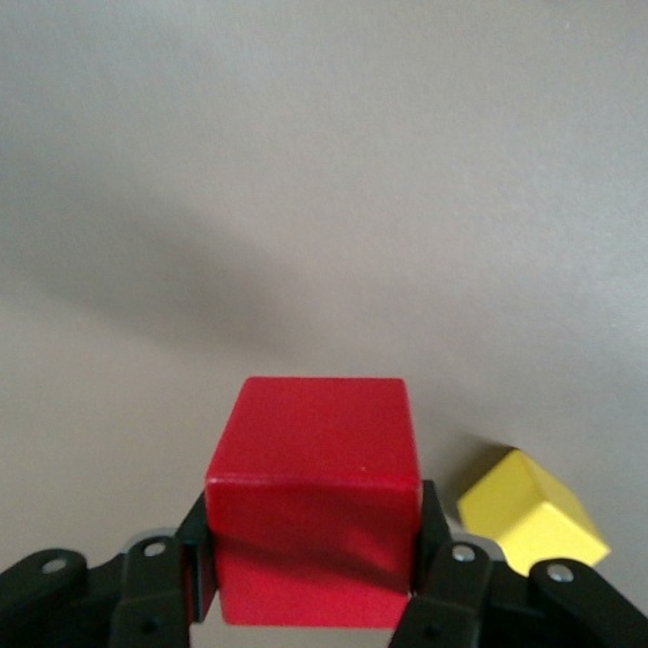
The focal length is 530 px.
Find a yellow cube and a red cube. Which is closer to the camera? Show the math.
Yellow cube: pixel (535, 512), depth ≈ 25.6 cm
Red cube: pixel (312, 501), depth ≈ 11.8 cm
Comparison: 11.8 < 25.6
Closer: red cube
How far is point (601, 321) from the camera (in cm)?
27.8
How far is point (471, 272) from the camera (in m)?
0.270
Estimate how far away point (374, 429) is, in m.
0.135
